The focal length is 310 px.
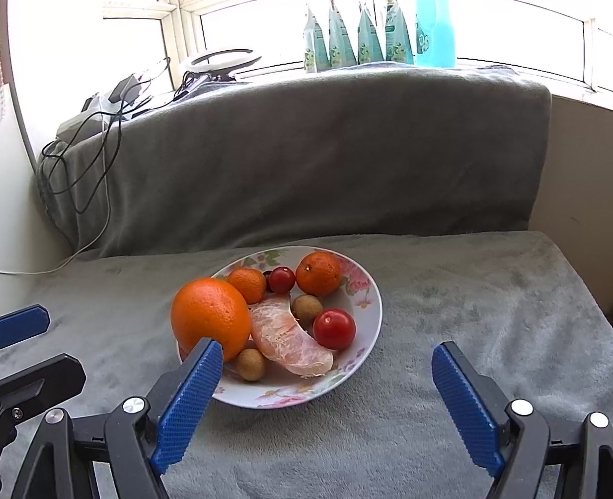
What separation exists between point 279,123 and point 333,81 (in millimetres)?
75

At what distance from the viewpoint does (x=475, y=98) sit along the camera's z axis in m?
0.267

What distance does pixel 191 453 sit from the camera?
6.94 inches

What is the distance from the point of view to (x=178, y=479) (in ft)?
0.517

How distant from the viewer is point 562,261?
25.5 centimetres

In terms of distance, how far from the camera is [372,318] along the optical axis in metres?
0.228

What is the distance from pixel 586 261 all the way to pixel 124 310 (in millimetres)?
704

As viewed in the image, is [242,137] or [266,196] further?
[266,196]

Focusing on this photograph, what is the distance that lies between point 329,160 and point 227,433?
0.958 ft

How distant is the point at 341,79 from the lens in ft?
0.956

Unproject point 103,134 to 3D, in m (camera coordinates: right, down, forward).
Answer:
(-0.301, -0.170, 0.355)

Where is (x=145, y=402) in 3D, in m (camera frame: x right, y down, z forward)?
(-0.047, 0.043, 0.071)

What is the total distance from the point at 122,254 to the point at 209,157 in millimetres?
240

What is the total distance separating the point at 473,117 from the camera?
280 millimetres

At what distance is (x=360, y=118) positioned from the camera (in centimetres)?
30.8

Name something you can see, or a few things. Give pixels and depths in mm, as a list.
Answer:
- floral plate (368, 296): 249 mm

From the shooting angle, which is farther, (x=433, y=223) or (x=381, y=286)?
(x=433, y=223)

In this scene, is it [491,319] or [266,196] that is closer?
[491,319]
